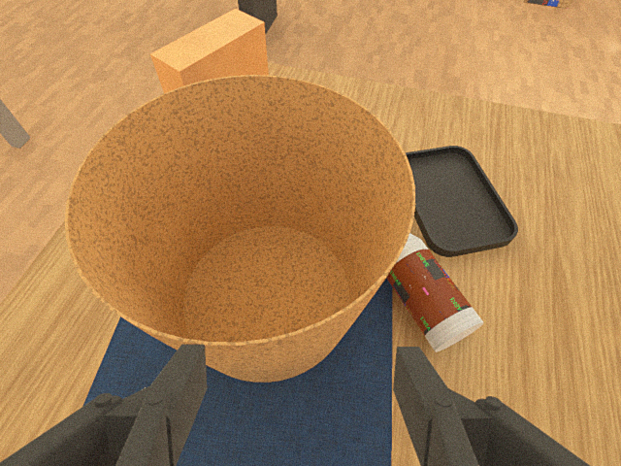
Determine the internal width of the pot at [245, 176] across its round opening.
204 mm
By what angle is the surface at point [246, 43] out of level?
90°
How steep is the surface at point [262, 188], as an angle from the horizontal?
83°
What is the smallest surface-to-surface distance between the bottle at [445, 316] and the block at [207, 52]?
283 mm
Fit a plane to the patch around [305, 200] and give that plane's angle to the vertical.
7°
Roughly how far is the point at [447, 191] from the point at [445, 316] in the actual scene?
185 mm
